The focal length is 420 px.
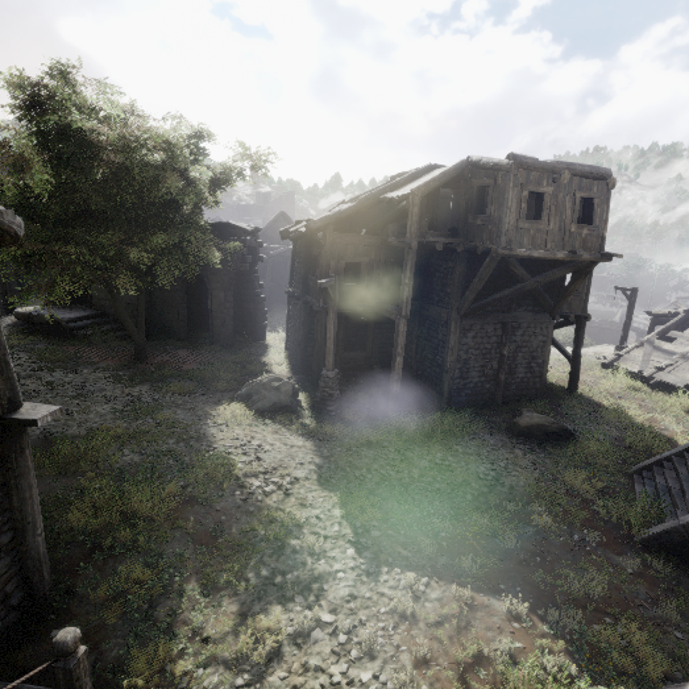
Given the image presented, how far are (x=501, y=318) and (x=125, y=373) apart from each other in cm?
1563

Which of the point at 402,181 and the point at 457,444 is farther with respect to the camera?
the point at 402,181

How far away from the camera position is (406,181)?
17.0 meters

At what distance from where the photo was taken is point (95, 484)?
10.6 meters

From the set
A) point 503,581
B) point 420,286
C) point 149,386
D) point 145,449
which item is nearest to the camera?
point 503,581

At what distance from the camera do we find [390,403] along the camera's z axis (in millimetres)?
16606

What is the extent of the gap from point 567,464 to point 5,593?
13873mm

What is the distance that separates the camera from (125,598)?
7.97 meters

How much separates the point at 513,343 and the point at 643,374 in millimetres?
9620

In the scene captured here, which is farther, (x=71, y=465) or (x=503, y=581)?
(x=71, y=465)

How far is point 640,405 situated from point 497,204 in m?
12.4

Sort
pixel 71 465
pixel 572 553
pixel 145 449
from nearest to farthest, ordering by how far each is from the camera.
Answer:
pixel 572 553 < pixel 71 465 < pixel 145 449

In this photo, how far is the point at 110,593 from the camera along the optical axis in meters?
7.99

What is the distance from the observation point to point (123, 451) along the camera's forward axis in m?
11.5

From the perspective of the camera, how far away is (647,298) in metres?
60.9

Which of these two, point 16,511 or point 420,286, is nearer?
point 16,511

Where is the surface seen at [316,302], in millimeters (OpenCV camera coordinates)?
(-1085, -1777, 17704)

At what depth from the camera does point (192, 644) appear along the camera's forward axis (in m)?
7.18

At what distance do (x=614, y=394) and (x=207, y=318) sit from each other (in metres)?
23.9

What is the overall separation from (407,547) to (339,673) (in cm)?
320

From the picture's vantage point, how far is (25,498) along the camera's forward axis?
7071mm

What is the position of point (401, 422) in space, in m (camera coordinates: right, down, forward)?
(2.01, 2.68, 14.53)

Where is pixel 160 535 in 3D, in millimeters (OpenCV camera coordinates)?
(-3763, 3933, 9042)
